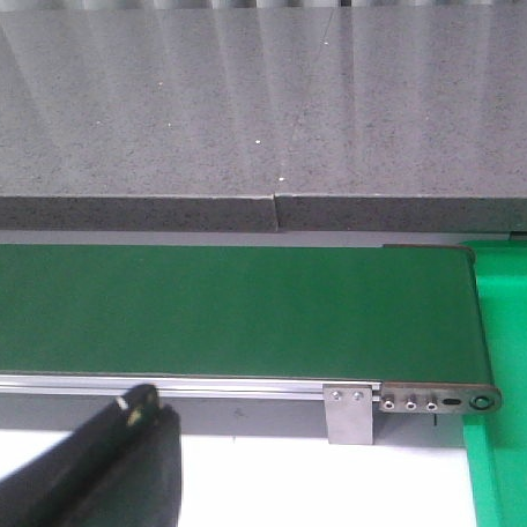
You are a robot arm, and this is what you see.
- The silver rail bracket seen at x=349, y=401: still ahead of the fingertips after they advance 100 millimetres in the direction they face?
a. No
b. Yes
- b
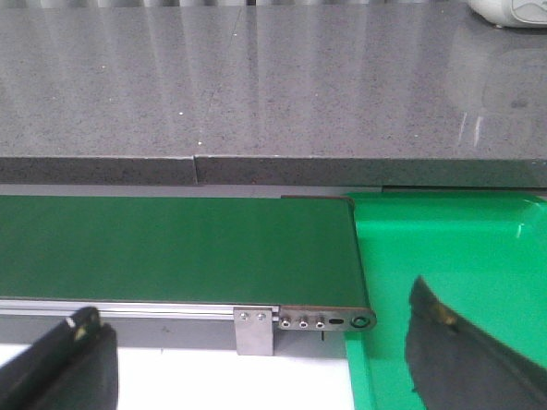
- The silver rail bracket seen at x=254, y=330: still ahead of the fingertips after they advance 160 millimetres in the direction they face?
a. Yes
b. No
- a
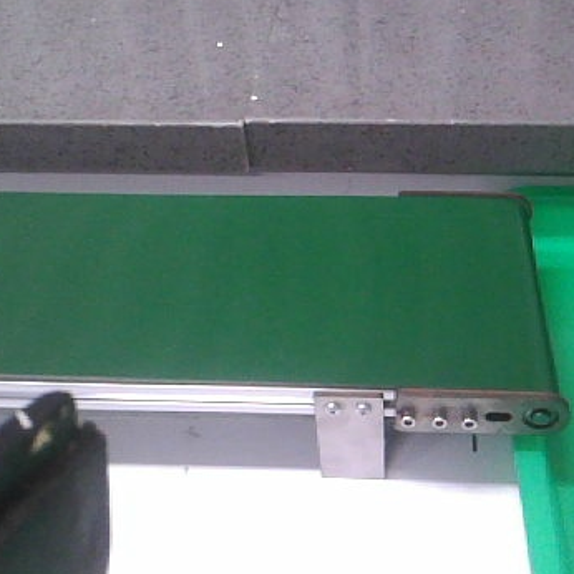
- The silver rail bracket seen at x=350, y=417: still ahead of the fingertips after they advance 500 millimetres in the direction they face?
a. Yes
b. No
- b
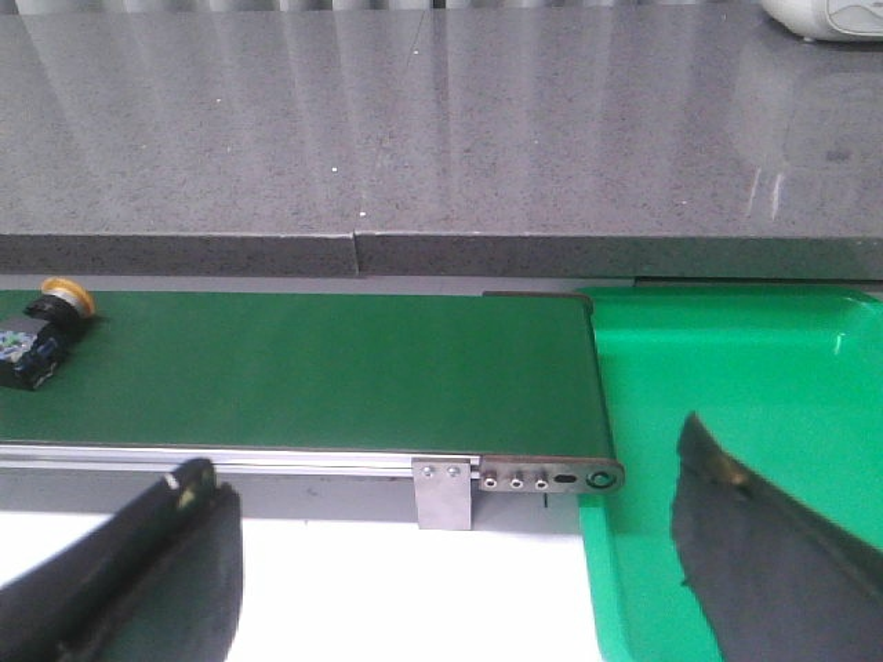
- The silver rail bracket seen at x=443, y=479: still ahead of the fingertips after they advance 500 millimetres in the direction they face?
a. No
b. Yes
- a
